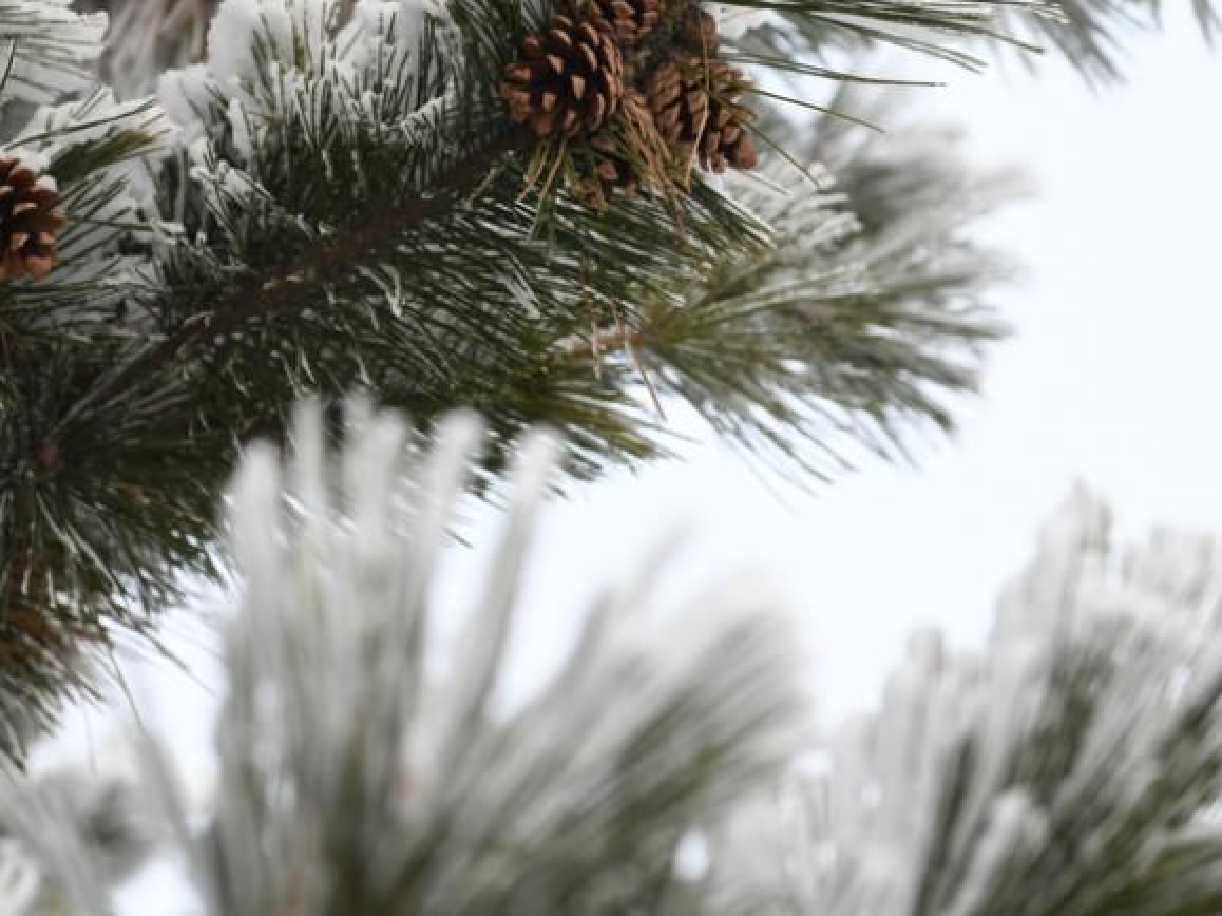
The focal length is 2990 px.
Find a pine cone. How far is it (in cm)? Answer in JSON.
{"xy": [566, 74], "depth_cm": 111.8}
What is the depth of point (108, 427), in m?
1.218
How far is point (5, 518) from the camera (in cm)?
120.9
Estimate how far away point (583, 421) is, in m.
1.295
